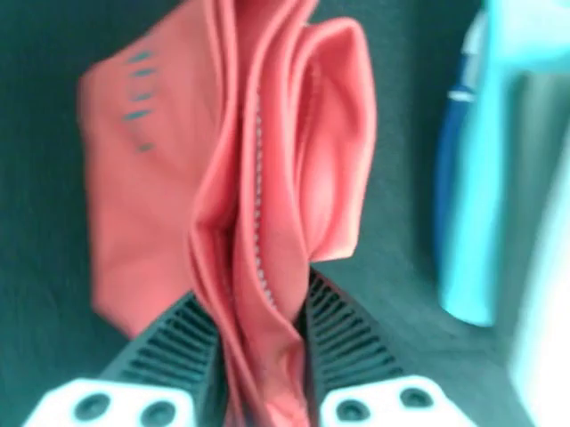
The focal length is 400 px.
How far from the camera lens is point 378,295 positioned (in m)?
0.22

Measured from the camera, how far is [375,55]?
0.21 metres

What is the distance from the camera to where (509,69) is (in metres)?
0.16

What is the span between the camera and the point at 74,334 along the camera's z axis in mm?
221

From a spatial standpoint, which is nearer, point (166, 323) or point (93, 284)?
point (166, 323)

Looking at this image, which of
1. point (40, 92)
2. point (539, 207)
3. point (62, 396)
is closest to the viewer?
point (62, 396)

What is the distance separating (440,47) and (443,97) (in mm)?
25

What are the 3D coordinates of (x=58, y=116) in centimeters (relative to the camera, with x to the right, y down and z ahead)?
(-12.5, -5.1, 21.1)

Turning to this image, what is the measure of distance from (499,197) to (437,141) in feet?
0.17

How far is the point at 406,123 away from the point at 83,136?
169 mm

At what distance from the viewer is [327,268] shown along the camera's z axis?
0.714 ft

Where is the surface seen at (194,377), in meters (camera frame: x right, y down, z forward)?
(-0.021, 0.034, 0.084)

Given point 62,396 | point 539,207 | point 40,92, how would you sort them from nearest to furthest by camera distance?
point 62,396 → point 539,207 → point 40,92

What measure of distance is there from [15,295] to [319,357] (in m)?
0.21

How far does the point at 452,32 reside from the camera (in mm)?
205

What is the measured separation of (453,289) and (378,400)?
132mm

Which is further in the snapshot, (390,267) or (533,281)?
(390,267)

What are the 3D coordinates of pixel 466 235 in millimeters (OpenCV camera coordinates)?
(76, 10, 182)

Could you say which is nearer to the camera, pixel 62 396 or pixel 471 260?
pixel 62 396

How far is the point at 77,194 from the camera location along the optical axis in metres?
0.21

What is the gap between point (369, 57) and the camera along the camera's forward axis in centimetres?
20.7

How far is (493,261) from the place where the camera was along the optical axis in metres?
0.18

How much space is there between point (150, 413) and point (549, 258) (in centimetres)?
15.2
